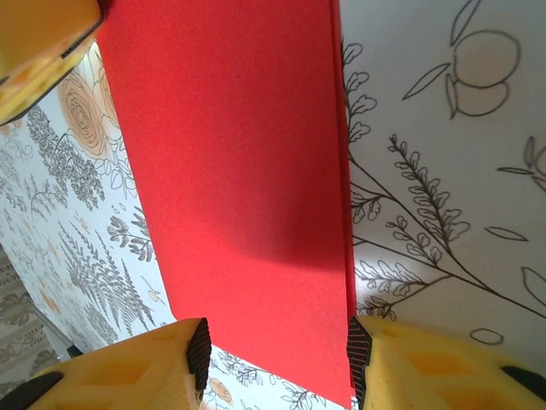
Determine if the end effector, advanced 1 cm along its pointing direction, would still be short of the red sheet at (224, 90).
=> Yes
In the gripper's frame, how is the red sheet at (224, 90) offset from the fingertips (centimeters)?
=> 1.5 cm to the left; 6.2 cm up; 2.7 cm forward
